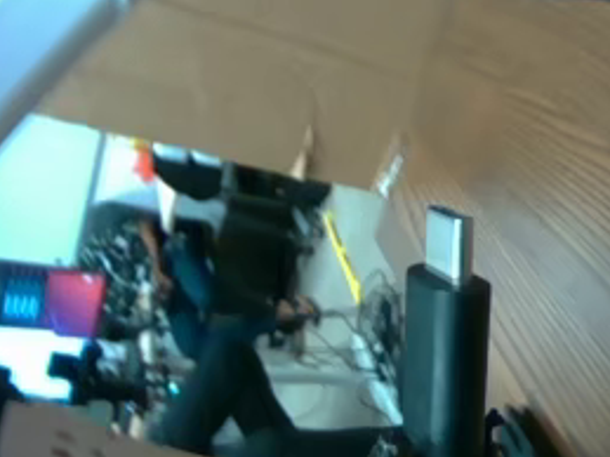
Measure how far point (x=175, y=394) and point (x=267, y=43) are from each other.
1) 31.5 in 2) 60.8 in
2) 60.8 in
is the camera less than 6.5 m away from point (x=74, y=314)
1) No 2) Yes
2) Yes
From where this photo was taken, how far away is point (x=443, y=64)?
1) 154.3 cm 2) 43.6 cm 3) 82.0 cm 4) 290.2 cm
3) 82.0 cm
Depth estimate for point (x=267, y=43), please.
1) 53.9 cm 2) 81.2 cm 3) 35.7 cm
2) 81.2 cm
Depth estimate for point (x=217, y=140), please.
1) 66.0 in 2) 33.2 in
2) 33.2 in
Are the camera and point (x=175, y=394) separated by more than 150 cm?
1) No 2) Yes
2) Yes
